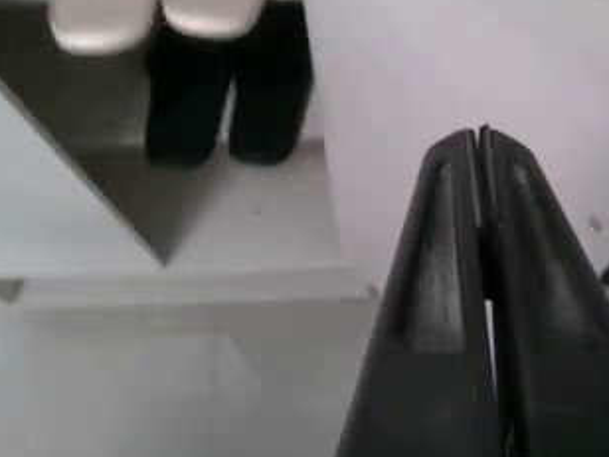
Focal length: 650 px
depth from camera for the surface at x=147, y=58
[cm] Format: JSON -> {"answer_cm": 76.9}
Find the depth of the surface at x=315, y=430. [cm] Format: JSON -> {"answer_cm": 93.0}
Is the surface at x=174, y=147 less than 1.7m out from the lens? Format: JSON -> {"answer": true}
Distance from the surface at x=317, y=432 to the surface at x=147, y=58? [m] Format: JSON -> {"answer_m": 0.537}
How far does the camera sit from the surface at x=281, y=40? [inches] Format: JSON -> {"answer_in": 28.0}
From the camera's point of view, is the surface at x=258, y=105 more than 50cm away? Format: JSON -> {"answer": true}
